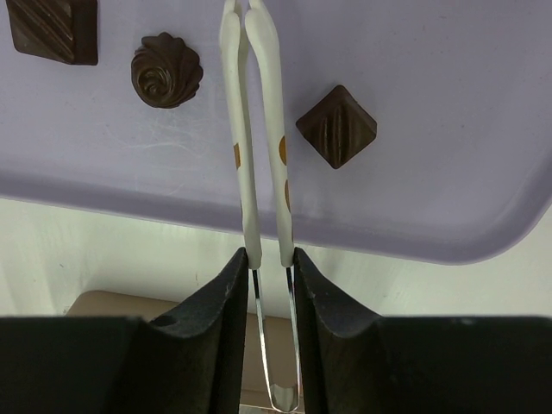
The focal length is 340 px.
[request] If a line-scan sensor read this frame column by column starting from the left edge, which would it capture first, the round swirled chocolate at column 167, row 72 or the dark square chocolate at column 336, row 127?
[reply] The round swirled chocolate
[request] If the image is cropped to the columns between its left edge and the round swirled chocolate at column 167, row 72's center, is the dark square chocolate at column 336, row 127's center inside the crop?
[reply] No
